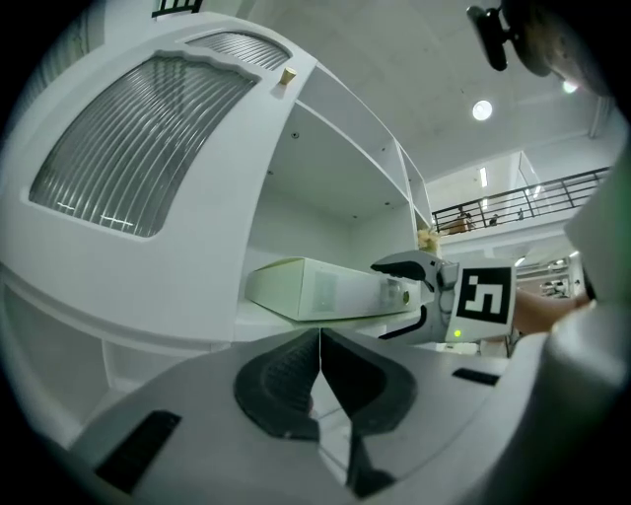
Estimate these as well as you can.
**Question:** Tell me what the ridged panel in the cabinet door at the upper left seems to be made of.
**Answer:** Ribbed clear glass or plastic

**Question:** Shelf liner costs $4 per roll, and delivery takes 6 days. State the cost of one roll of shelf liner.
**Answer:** One roll of shelf liner costs $4.

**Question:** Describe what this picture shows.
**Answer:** A fisheye view from a gripper shows a second gripper at a pale box-like object on a shelf of a white cabinet.

**Question:** Depth of the spot near 316,289 from the viewer, in mm? No need to be exact.
**Answer:** ~138 mm

**Question:** Find the difference in distance from the camera, pixel 413,205 versus pixel 258,161. Answer in mm. No need to be exact.
**Answer:** ~289 mm

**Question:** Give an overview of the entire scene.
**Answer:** A white cabinet with ribbed see-through panels and open shelves fills much of the left and centre, with a pale box-like object on one shelf. Dark gripper jaws are in the foreground, and another gripper with a black and white square marker reaches in from the right. Behind them is a bright indoor space with ceiling lights and an upper level with a dark railing.

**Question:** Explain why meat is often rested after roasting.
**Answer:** Resting lets the juices settle back through the meat so that less runs out when it is cut.

